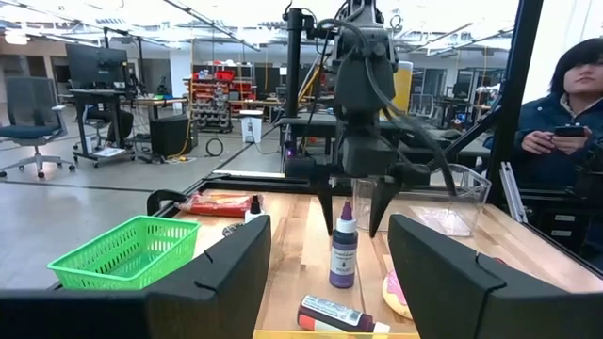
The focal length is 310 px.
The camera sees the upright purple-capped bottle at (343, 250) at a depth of 0.40 m.
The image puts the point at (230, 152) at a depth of 4.85 m.
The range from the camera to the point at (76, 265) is 0.36 m.
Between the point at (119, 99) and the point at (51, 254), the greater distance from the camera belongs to the point at (119, 99).
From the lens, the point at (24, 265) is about 1.86 m away.
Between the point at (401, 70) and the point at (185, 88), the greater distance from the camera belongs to the point at (185, 88).
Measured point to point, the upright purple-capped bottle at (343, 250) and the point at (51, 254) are 2.35 m apart.
